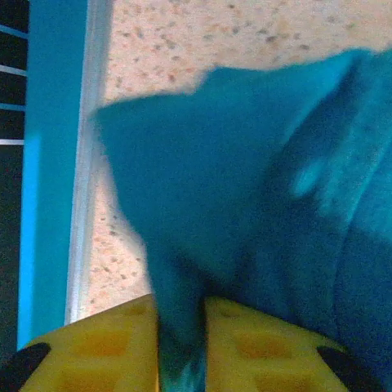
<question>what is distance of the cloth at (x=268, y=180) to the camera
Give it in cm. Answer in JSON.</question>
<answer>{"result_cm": 8.0}</answer>
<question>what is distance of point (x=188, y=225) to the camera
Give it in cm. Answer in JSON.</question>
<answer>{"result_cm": 8.0}</answer>
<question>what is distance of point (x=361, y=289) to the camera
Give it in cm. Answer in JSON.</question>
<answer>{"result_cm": 6.8}</answer>
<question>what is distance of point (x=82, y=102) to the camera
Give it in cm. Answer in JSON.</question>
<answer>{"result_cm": 14.0}</answer>
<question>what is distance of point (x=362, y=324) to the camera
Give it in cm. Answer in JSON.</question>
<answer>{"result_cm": 6.8}</answer>
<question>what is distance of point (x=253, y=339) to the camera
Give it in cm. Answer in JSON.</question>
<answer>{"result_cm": 6.9}</answer>
